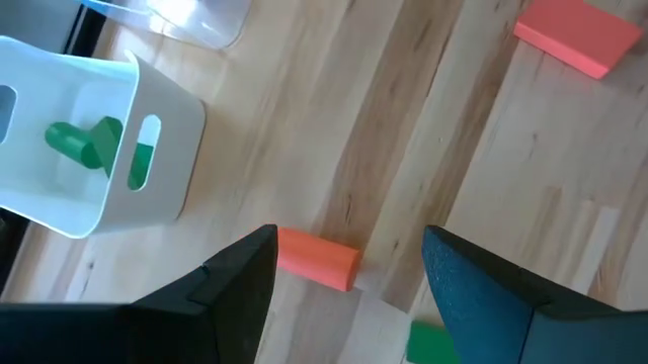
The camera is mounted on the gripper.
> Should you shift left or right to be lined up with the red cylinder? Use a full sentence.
To reach the red cylinder, the hand has to go left.
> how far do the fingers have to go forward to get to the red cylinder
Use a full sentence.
To be level with the red cylinder, the gripper must still advance 0.097 meters.
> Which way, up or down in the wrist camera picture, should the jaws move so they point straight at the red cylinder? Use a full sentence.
In the camera picture, the vertical way to aim at the red cylinder is down.
